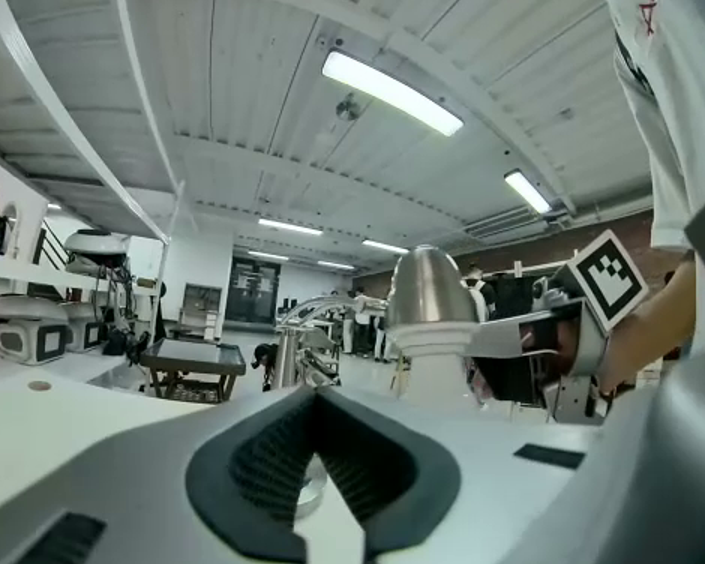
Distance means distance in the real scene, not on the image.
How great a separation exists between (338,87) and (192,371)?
2.393 metres

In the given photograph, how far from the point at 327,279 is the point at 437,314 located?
5.117m

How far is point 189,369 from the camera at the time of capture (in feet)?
3.384

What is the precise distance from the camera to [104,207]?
708 millimetres

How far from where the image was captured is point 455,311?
0.426 feet

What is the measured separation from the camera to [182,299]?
4.069 meters

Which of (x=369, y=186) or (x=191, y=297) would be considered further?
(x=191, y=297)

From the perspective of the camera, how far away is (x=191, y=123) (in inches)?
68.46

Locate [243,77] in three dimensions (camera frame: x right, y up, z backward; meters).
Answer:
(-0.835, 1.740, -1.336)

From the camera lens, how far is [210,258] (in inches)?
169.41

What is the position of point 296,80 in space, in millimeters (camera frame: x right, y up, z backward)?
(-396, 1693, -1453)

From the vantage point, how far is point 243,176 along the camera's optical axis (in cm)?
284.2

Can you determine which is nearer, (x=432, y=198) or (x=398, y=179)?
(x=398, y=179)

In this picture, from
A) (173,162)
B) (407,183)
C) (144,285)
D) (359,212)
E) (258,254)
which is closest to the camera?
(144,285)

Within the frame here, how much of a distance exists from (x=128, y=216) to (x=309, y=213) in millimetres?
3434

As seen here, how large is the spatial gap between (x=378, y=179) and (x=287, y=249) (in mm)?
2570

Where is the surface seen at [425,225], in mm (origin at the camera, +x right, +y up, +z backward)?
(1447, 1086, -4391)

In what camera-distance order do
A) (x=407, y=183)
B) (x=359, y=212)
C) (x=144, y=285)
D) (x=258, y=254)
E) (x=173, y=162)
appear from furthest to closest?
1. (x=258, y=254)
2. (x=359, y=212)
3. (x=407, y=183)
4. (x=173, y=162)
5. (x=144, y=285)

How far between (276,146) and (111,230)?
77.14 inches

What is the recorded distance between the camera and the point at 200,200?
349.8cm

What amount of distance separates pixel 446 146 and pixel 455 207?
158.8cm

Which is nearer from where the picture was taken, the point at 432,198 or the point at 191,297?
the point at 432,198

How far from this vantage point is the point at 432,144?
2273mm
